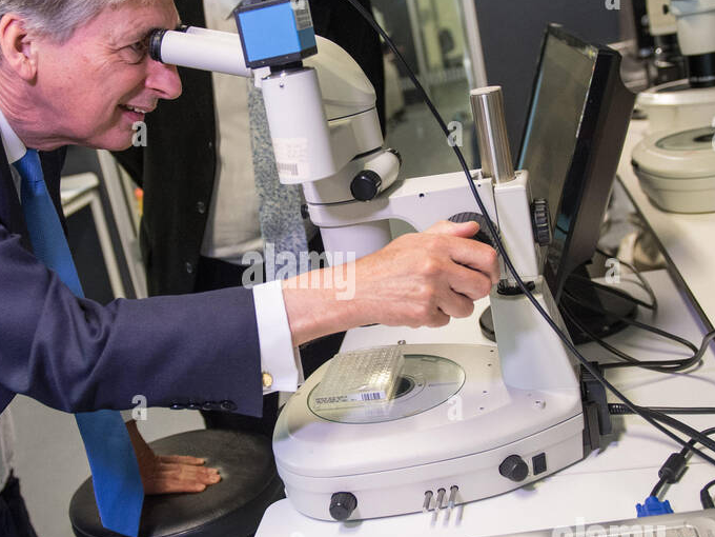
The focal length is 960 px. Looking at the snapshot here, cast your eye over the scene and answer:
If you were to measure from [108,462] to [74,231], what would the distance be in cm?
283

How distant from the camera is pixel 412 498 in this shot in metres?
1.09

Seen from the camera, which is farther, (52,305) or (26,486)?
(26,486)

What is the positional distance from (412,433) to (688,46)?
1.34 m

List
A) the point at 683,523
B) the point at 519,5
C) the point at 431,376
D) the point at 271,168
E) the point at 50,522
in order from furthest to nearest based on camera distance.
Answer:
the point at 519,5 → the point at 50,522 → the point at 271,168 → the point at 431,376 → the point at 683,523

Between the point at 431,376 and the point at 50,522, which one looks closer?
the point at 431,376

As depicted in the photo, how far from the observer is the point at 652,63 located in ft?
9.21

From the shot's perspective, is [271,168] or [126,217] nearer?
[271,168]

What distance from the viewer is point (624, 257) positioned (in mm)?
1911

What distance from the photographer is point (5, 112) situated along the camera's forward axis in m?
1.24

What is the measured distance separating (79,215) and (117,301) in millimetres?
3129

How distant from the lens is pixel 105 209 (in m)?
4.36

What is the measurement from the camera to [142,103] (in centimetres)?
124

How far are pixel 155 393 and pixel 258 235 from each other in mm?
1067

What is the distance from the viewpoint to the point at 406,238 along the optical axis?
1.07m

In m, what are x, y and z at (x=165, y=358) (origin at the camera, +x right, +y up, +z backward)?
(-0.21, -0.10, -1.05)

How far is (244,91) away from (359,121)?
3.40ft

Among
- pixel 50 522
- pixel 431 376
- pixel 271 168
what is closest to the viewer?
pixel 431 376

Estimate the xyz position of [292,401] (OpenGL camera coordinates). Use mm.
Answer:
(-85, -175, -1242)

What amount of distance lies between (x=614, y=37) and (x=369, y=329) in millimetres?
2516

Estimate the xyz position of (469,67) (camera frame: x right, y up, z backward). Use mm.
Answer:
(450, 811, -3975)

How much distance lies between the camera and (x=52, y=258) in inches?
54.9

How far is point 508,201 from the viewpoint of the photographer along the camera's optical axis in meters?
1.10
